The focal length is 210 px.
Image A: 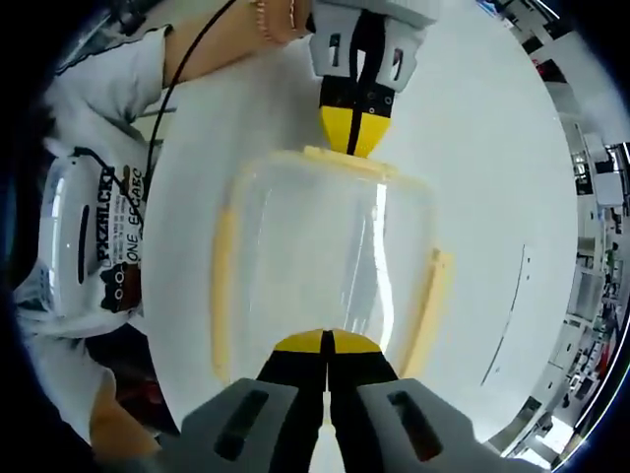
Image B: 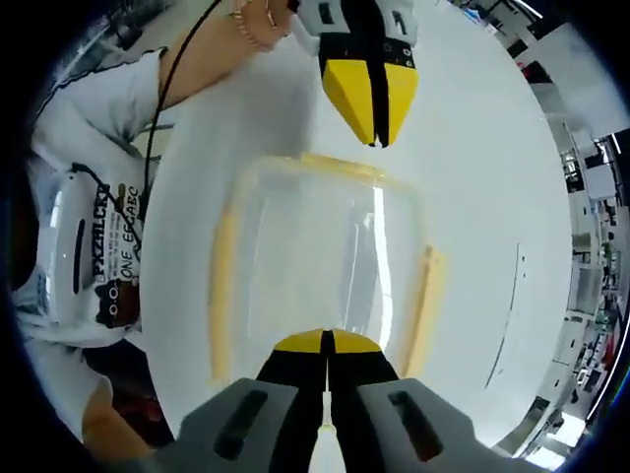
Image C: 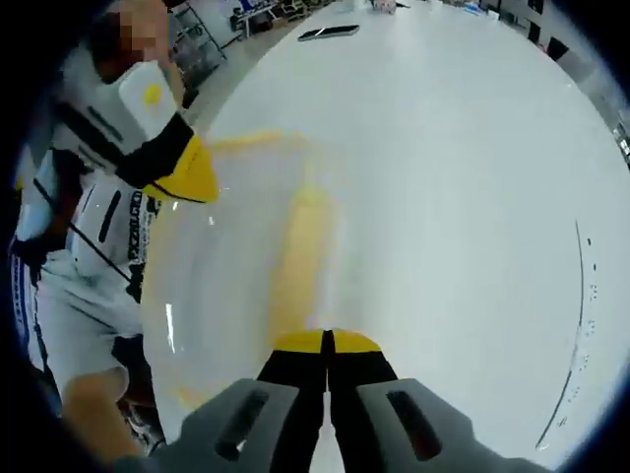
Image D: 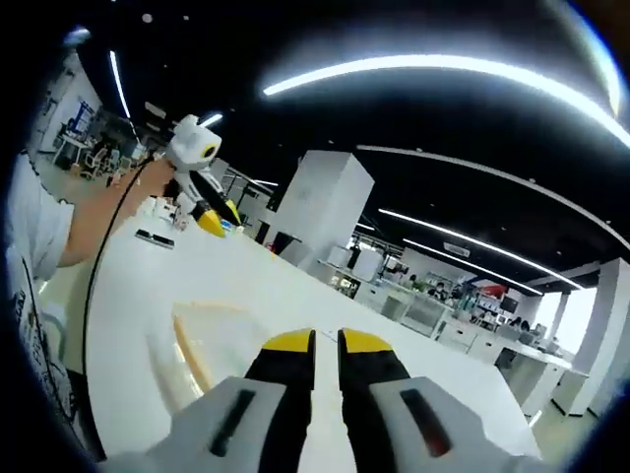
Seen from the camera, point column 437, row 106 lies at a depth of 165.3 cm.
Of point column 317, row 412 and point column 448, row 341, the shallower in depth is point column 317, row 412.
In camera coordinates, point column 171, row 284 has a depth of 38.5 cm.
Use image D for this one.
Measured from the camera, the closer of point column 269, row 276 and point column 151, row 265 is point column 151, row 265.
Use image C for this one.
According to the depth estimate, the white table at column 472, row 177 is 16.1 cm from the camera.
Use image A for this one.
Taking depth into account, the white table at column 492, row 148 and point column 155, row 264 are 50.9 cm apart.
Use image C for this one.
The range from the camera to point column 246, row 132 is 26.3 cm.
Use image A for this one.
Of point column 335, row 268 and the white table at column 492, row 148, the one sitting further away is the white table at column 492, row 148.
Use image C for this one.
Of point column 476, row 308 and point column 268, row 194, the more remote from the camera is point column 268, row 194.
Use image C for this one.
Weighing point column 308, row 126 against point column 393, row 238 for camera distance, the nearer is point column 393, row 238.
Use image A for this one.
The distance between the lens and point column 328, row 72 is 10.2 cm.
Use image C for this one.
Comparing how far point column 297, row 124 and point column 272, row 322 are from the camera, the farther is point column 297, row 124.
